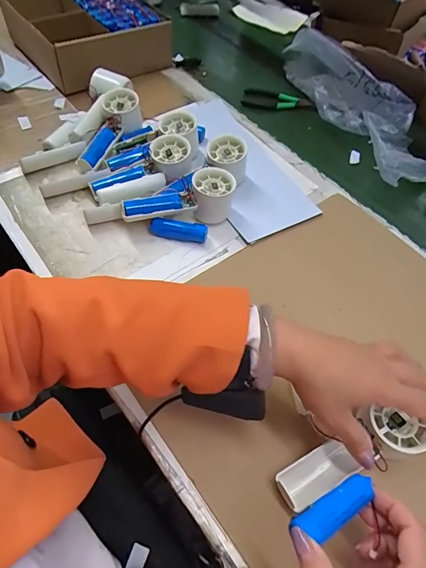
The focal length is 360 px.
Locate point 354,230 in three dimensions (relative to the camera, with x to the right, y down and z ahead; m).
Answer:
(0.200, -0.076, 0.517)

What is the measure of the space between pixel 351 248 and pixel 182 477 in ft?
1.169

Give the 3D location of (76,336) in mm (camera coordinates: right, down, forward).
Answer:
(-98, 38, 261)

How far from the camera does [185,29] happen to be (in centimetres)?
93.5

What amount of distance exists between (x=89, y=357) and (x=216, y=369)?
9.4 centimetres

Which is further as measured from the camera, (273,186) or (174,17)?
(174,17)

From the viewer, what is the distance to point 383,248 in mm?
509

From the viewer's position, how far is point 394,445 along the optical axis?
0.317 metres

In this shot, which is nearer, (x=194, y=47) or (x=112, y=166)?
(x=112, y=166)

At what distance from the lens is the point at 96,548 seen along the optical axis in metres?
0.301

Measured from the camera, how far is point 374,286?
1.573 feet

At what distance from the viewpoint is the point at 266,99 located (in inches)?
27.46

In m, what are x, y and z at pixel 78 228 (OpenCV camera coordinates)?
(-0.180, -0.075, 0.486)

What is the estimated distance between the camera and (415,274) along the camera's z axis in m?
0.490

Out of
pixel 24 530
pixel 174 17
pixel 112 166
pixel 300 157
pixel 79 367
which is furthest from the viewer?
pixel 174 17

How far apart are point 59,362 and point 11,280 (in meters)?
0.069

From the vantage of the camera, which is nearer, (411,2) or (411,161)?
(411,161)

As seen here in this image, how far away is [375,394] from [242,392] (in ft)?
0.340

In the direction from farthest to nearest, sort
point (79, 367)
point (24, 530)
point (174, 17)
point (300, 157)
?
point (174, 17)
point (300, 157)
point (79, 367)
point (24, 530)

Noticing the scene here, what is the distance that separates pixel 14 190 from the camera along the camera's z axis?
515 millimetres

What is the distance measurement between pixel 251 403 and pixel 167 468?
0.106m

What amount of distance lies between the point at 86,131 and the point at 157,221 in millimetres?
197

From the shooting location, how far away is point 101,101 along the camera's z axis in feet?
1.887
